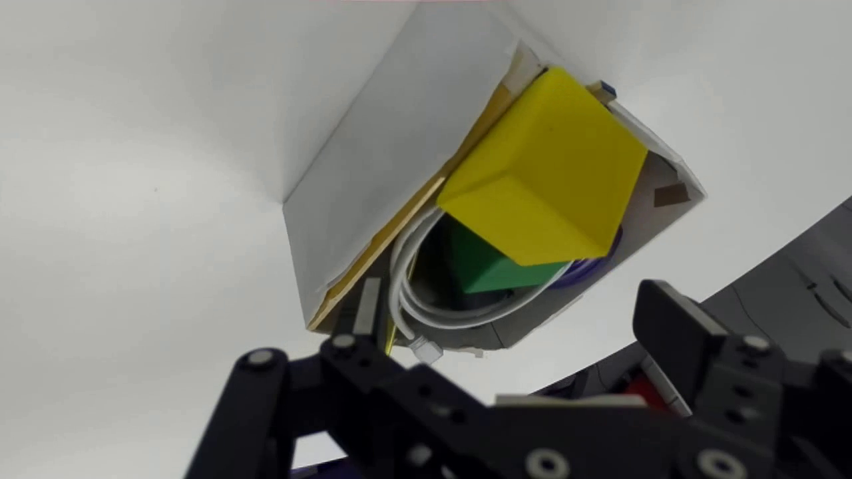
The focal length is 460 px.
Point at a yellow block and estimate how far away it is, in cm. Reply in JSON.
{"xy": [536, 191], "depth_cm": 14.5}
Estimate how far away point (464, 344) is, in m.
0.332
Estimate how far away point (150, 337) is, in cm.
36.0
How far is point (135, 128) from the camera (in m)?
0.235
